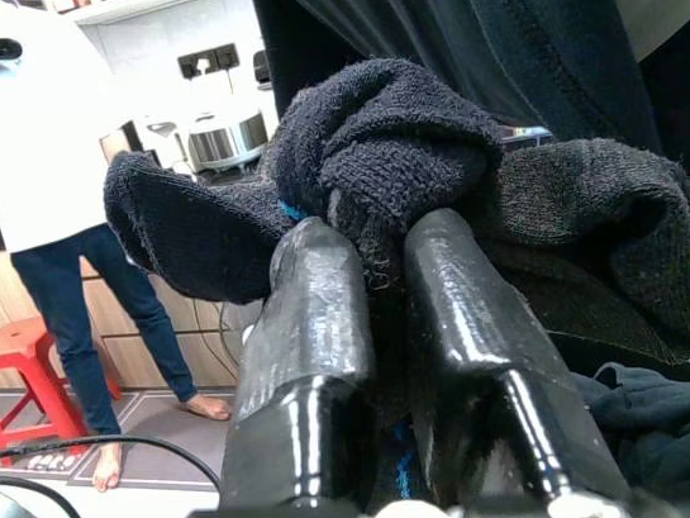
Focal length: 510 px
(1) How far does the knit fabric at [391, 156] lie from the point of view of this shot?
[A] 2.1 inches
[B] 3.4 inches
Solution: B
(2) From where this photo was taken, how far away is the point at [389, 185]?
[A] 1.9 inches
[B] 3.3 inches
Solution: B
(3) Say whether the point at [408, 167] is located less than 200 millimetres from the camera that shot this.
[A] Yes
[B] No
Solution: A
